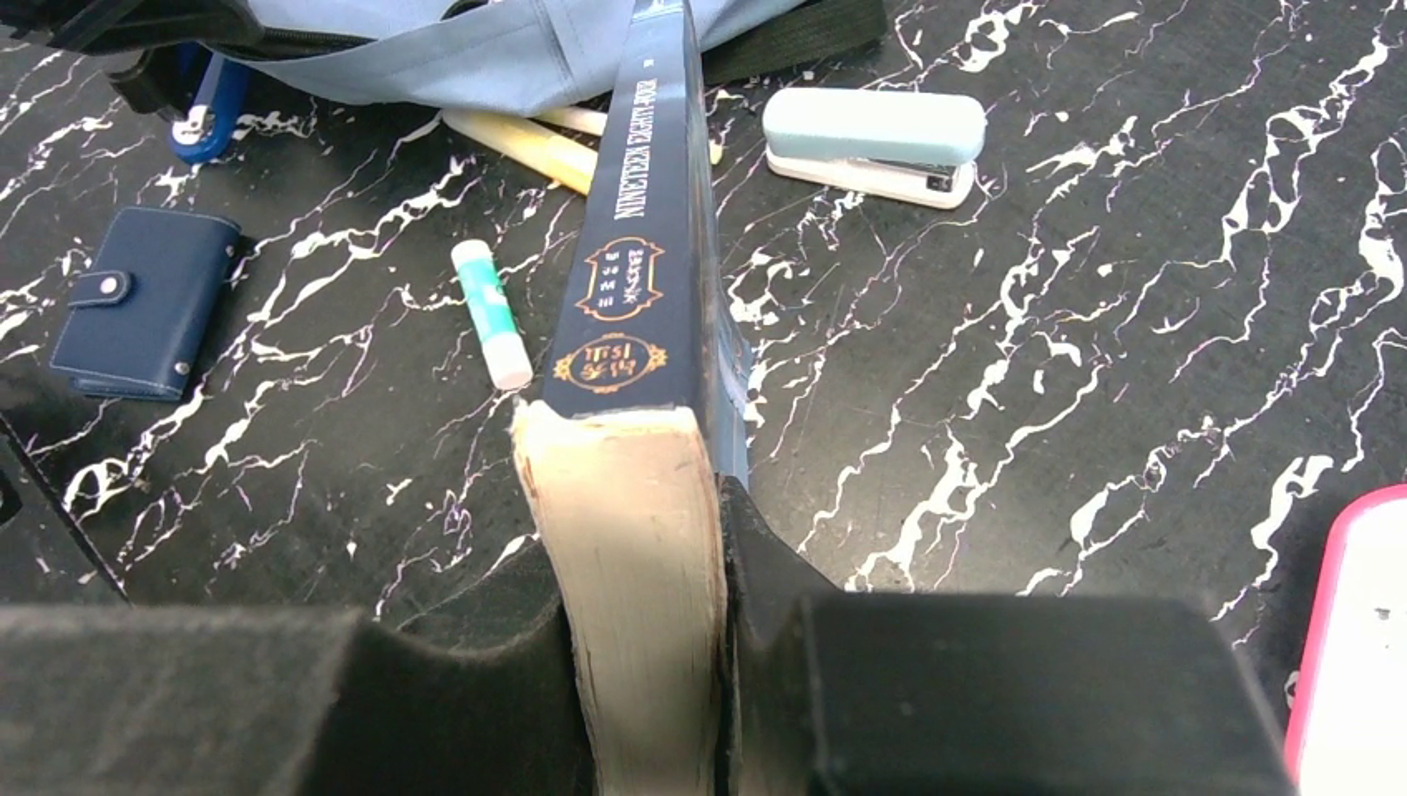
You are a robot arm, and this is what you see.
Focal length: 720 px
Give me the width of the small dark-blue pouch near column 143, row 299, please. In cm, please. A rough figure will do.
To grasp the small dark-blue pouch near column 143, row 299, the gripper must open about 8 cm.
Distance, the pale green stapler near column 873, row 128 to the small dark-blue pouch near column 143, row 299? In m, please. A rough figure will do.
The small dark-blue pouch near column 143, row 299 lies at a distance from the pale green stapler near column 873, row 128 of about 0.40 m.
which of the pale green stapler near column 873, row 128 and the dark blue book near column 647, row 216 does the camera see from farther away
Between the pale green stapler near column 873, row 128 and the dark blue book near column 647, row 216, the greater distance from the camera belongs to the pale green stapler.
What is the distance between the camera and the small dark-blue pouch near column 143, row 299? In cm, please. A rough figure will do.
The range from the camera to the small dark-blue pouch near column 143, row 299 is 39 cm.
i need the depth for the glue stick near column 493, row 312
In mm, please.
In camera coordinates, the glue stick near column 493, row 312 has a depth of 359 mm.
